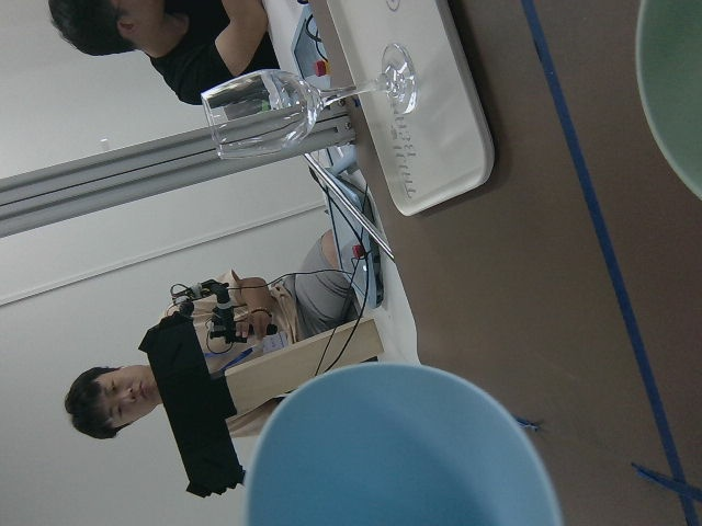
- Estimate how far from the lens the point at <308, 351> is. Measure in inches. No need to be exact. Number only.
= 50
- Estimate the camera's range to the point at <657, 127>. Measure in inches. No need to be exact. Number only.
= 8
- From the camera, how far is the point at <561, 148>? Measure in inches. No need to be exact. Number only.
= 13
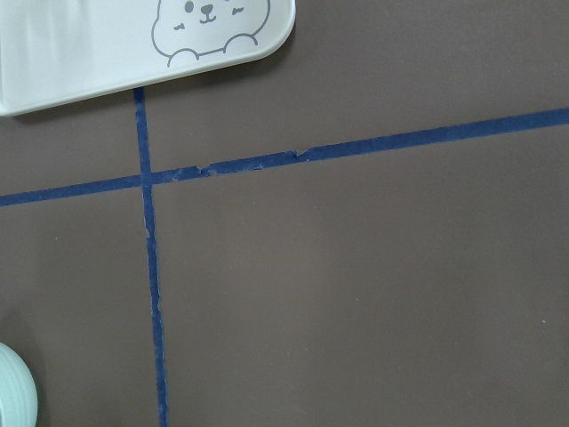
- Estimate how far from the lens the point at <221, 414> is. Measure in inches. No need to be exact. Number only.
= 13
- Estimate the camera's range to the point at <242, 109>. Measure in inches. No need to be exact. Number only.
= 12
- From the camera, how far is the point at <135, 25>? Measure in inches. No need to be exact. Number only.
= 14
